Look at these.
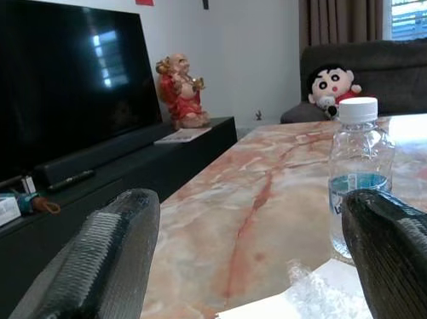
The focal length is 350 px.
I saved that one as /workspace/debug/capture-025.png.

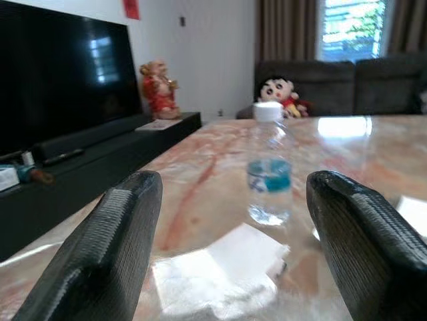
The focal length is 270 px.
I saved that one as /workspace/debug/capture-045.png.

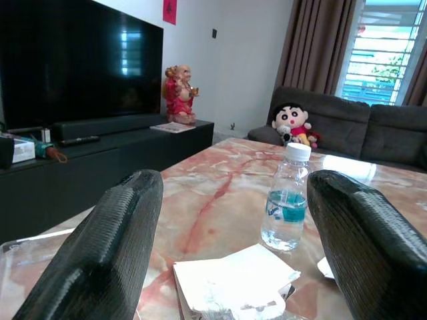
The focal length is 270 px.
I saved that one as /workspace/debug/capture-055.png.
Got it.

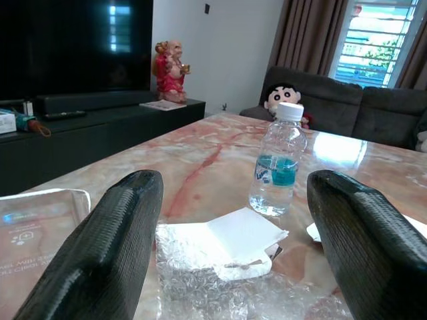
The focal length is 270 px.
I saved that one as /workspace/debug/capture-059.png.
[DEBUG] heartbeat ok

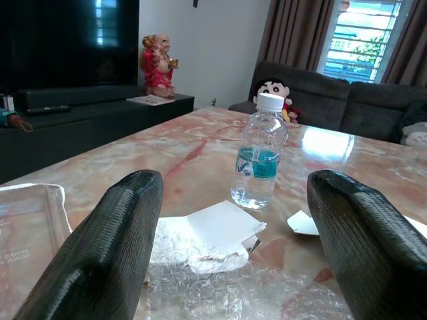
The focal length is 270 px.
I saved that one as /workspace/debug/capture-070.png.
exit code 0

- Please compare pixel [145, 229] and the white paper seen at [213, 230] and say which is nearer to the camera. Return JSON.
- {"answer": "pixel [145, 229]"}
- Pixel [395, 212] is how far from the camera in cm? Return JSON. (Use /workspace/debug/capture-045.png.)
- {"answer_cm": 6.6}
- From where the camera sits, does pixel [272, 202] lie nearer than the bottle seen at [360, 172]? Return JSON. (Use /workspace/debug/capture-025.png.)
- {"answer": false}
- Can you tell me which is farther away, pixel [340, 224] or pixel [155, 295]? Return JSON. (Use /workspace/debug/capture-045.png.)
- {"answer": "pixel [155, 295]"}
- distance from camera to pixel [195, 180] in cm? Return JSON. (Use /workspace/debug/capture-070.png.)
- {"answer_cm": 38.3}
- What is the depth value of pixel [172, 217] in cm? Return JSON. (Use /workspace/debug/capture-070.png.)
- {"answer_cm": 28.1}
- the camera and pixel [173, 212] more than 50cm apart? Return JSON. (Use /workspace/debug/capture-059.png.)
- {"answer": false}
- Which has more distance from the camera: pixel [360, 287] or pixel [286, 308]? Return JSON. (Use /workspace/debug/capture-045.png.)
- {"answer": "pixel [286, 308]"}
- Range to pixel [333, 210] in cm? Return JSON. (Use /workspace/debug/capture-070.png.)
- {"answer_cm": 8.0}
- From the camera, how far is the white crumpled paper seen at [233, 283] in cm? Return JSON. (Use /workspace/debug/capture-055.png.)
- {"answer_cm": 25.5}
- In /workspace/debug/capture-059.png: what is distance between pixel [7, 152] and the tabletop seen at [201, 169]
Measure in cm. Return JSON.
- {"answer_cm": 77.4}
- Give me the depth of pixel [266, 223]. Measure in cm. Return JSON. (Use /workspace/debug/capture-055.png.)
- {"answer_cm": 34.8}
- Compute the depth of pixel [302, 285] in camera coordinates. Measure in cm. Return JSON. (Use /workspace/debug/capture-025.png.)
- {"answer_cm": 25.0}
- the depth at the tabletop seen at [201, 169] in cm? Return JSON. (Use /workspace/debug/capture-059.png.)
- {"answer_cm": 44.0}
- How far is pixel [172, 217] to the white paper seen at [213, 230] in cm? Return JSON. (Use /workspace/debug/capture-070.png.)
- {"answer_cm": 5.7}
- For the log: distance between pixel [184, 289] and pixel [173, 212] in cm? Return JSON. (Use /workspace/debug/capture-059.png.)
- {"answer_cm": 11.5}
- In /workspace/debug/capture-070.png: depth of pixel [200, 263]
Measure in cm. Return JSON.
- {"answer_cm": 19.8}
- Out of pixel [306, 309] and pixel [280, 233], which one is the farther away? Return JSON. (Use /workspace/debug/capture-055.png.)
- {"answer": "pixel [280, 233]"}
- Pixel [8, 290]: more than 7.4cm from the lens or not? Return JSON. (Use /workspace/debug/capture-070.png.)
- {"answer": true}
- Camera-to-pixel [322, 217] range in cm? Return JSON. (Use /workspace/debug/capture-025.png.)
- {"answer_cm": 37.6}
